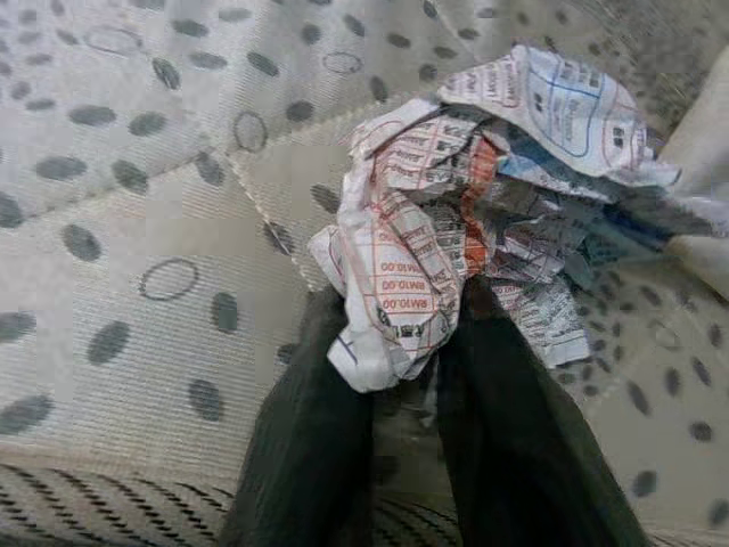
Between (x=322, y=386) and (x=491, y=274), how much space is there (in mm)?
56

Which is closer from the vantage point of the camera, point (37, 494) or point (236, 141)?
point (37, 494)

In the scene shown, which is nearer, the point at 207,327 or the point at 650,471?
the point at 207,327

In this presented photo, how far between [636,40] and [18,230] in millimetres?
230

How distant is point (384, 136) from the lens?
8.9cm

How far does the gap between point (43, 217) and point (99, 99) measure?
0.030 metres

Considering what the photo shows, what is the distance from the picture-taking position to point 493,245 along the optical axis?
9.9 cm

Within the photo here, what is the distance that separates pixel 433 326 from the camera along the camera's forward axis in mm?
75

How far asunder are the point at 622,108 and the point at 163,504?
0.347ft

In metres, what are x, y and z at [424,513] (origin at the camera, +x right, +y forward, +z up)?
(0.011, 0.083, -0.043)

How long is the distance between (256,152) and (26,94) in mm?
46

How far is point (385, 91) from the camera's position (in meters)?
0.128

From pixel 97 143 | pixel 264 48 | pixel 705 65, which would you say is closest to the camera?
pixel 97 143

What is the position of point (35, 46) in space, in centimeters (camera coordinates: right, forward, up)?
(-7.0, 9.9, 4.8)

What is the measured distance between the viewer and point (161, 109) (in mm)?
103

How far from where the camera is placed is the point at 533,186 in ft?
0.284

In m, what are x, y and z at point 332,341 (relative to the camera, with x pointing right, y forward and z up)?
(-0.005, 0.078, -0.012)

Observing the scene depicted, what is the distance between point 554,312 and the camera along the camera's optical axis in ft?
0.387

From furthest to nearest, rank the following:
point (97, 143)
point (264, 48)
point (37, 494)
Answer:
point (264, 48)
point (97, 143)
point (37, 494)

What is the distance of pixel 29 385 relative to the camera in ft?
0.247

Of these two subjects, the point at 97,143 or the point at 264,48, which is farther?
the point at 264,48

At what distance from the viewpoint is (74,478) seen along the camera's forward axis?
73 millimetres
